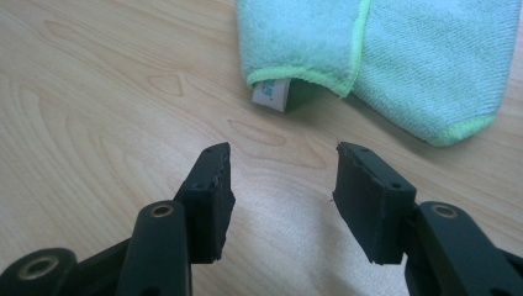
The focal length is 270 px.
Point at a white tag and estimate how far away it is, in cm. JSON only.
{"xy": [271, 94], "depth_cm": 14.8}
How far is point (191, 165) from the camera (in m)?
0.147
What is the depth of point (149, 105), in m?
0.170
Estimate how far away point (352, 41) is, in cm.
13.7
